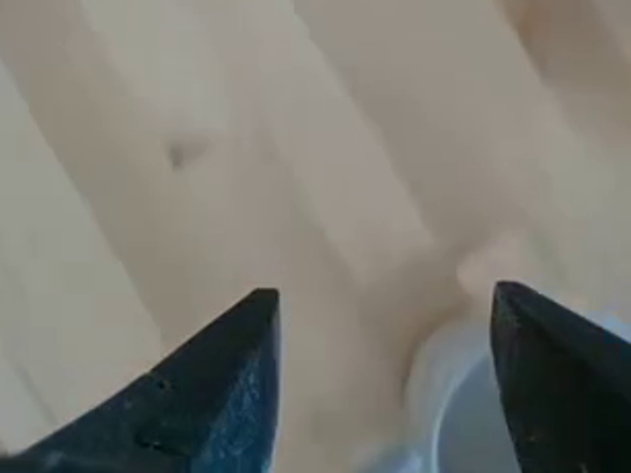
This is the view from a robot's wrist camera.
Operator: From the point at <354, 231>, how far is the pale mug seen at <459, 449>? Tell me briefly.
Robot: From the point at <354, 231> to the pale mug seen at <459, 449> it is 11.7 centimetres.
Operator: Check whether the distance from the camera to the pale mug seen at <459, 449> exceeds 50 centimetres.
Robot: No
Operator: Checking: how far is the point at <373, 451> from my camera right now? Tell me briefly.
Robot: The point at <373, 451> has a depth from the camera of 33.6 centimetres.
